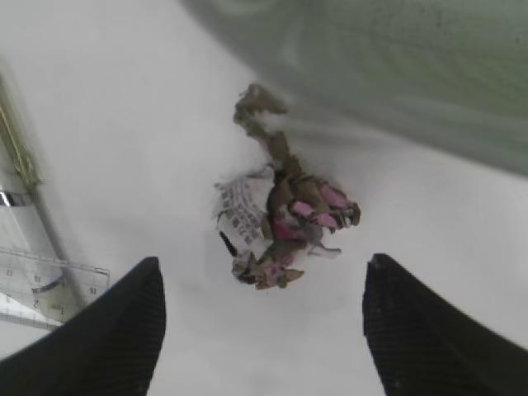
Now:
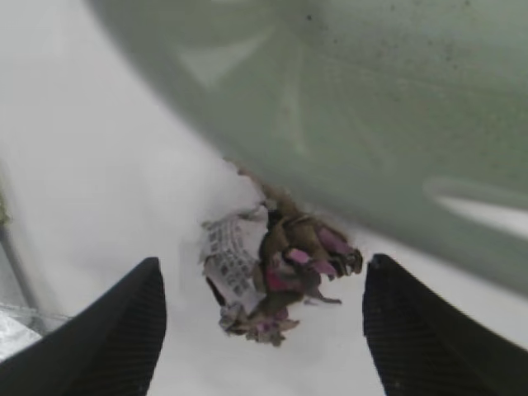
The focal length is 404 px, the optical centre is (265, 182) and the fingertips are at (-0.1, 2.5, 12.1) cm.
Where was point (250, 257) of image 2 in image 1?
[259, 210]
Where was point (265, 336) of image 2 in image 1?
[272, 278]
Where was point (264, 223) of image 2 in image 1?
[271, 180]
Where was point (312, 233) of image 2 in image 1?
[314, 189]
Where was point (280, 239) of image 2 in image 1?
[286, 193]
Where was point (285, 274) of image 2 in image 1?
[290, 225]
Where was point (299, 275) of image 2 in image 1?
[303, 227]
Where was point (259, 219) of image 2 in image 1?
[266, 177]
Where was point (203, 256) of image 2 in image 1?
[216, 213]
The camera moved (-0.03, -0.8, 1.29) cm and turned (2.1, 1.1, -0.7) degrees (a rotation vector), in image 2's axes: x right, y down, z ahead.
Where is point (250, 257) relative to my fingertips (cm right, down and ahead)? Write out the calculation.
In image 1: (259, 210)
Lens distortion: small
With the camera's turn undone = (259, 210) rotated by (-2.1, -1.1, 0.7) degrees = (251, 225)
Disparity in y = 225 - 257 = -32 px
Pixels from centre = 225 - 182 = 43 px
Depth = (focal length × move down - pixels from centre × move ahead) / disparity = (404 × (-0.8) - 43 × 1.29) / (-32) = (-323.2 - 55.47) / (-32) = -378.67 / (-32) = 11.8 cm
Right of the camera = (x - centre x) × depth / focal length = (250 - 265) × 11.8 / 404 = -0.4 cm
Down from the camera = (y - centre y) × depth / focal length = (257 - 182) × 11.8 / 404 = 2.2 cm
From the fingertips = (right, down, depth) - fingertips = (-0.4, 2.2, 11.8) - (-0.1, 2.5, 12.1) = (-0.3, -0.3, -0.3) cm
Would closing now pinch that exact spot? yes
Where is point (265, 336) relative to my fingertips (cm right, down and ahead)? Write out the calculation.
In image 1: (272, 278)
Lens distortion: small
With the camera's turn undone = (272, 278) rotated by (-2.1, -1.1, 0.7) degrees = (263, 294)
Disparity in y = 294 - 336 = -42 px
Pixels from centre = 294 - 182 = 112 px
Depth = (focal length × move down - pixels from centre × move ahead) / disparity = (404 × (-0.8) - 112 × 1.29) / (-42) = (-323.2 - 144.48) / (-42) = -467.68 / (-42) = 11.1 cm
Right of the camera = (x - centre x) × depth / focal length = (265 - 265) × 11.1 / 404 = 0.0 cm
Down from the camera = (y - centre y) × depth / focal length = (336 - 182) × 11.1 / 404 = 4.2 cm
From the fingertips = (right, down, depth) - fingertips = (0.0, 4.2, 11.1) - (-0.1, 2.5, 12.1) = (0.1, 1.7, -1.0) cm
Would closing now pinch that exact spot? maybe
